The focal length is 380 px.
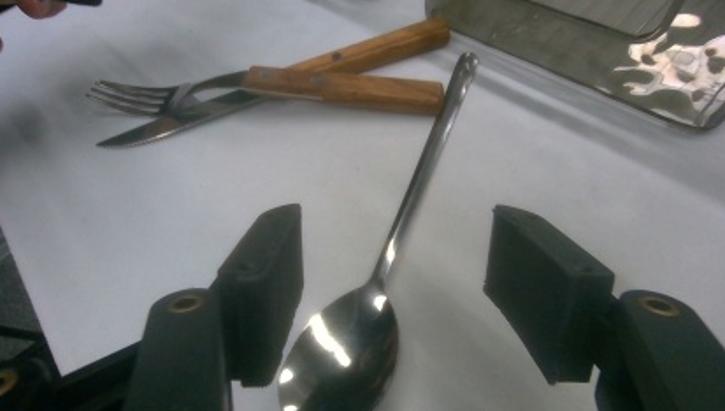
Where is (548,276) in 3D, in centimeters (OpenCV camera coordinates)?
(3.6, 1.4, 7.3)

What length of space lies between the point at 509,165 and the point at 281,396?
125 millimetres

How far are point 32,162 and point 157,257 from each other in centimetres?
11.7

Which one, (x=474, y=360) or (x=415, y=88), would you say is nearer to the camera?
(x=474, y=360)

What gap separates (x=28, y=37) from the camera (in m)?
0.287

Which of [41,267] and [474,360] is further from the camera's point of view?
[41,267]

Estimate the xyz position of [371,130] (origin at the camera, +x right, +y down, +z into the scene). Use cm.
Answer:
(0.4, -3.6, 18.6)

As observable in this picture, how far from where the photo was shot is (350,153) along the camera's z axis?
0.592ft

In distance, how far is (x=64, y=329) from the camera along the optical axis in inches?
6.22

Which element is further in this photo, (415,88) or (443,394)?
(415,88)

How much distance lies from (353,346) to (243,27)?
0.220 meters

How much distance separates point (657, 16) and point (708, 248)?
8.4cm

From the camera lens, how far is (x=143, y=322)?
15.4 centimetres

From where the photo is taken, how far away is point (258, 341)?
70mm

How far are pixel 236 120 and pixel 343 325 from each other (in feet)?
0.428

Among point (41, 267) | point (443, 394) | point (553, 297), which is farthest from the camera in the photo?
point (41, 267)

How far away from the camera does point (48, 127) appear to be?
0.229 m

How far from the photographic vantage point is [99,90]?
0.746ft

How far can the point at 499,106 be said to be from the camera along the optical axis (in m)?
0.181

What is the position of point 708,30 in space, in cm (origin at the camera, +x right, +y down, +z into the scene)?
(11.5, -5.8, 12.7)

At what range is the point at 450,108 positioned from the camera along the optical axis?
184mm

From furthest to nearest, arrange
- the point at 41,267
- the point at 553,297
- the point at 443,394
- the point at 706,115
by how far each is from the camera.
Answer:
the point at 41,267
the point at 706,115
the point at 443,394
the point at 553,297

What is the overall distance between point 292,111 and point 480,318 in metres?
0.137
